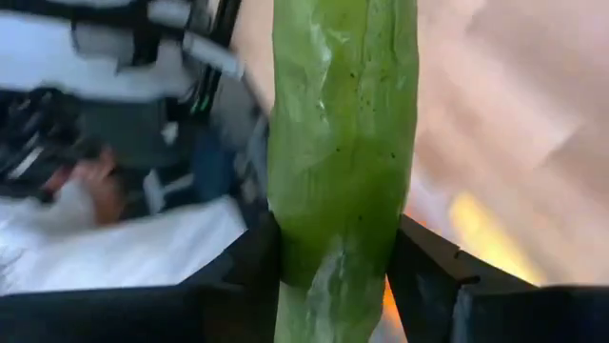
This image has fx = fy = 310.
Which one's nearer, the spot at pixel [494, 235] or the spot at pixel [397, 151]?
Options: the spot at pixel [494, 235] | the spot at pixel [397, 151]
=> the spot at pixel [397, 151]
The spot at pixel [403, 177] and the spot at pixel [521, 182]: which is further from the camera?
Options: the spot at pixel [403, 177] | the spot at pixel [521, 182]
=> the spot at pixel [521, 182]
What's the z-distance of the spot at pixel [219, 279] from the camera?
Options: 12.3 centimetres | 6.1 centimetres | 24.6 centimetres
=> 6.1 centimetres
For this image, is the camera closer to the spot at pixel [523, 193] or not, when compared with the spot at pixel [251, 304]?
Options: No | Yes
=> No
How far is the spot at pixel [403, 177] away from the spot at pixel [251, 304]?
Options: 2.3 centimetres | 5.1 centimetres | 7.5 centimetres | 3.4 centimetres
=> 5.1 centimetres
